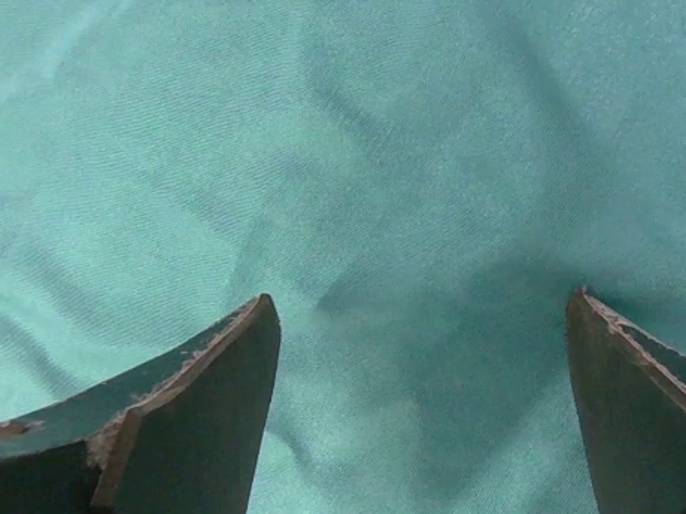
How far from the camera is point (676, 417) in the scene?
0.264 ft

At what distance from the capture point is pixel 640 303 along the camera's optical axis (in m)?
0.143

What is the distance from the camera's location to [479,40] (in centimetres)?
15.6

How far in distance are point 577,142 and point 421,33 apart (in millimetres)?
49

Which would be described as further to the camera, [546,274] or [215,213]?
[215,213]

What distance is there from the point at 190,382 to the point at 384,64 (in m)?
0.101

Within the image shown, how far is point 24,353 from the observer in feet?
0.683

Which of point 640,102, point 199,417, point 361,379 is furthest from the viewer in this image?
point 361,379

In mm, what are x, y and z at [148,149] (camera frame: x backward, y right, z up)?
(-192, -55, 31)

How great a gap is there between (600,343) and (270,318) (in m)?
0.070

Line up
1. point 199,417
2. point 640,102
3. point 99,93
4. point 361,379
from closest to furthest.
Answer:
1. point 199,417
2. point 640,102
3. point 361,379
4. point 99,93

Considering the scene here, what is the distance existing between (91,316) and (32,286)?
0.023 meters

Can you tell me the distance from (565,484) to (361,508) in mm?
53

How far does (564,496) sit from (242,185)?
4.54 inches

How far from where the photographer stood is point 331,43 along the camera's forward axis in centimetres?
17.1

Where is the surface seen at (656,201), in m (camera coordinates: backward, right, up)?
(-0.141, 0.073, 0.013)

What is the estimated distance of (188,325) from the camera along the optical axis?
0.187 m

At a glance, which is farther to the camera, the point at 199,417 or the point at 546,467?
the point at 546,467

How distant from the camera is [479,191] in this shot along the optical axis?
0.514ft

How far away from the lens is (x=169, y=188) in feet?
0.621

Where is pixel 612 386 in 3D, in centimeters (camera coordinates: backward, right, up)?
(-11.0, 4.8, -2.3)

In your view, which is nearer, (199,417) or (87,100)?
(199,417)

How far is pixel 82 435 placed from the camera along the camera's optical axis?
0.076 m
